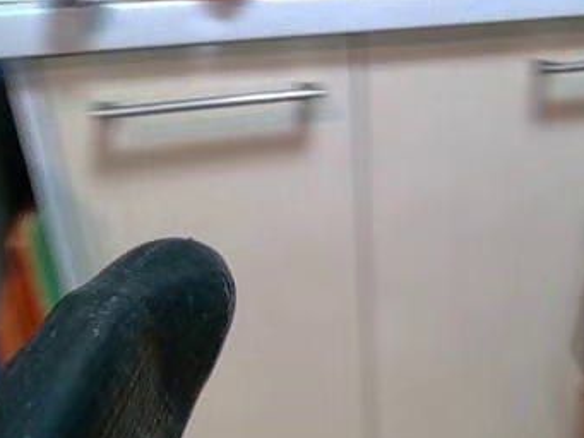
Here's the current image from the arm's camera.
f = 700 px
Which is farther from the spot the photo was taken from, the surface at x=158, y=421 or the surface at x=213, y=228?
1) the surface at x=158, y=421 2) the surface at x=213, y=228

2

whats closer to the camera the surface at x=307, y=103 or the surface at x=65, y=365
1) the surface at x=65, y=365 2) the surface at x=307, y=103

1

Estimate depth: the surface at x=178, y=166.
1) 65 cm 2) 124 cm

1

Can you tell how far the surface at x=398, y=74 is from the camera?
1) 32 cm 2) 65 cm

2

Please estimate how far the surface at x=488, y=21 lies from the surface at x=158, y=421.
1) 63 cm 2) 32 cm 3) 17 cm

1

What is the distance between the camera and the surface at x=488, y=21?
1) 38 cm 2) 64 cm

2

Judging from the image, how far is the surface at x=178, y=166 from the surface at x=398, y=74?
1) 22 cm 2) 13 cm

1

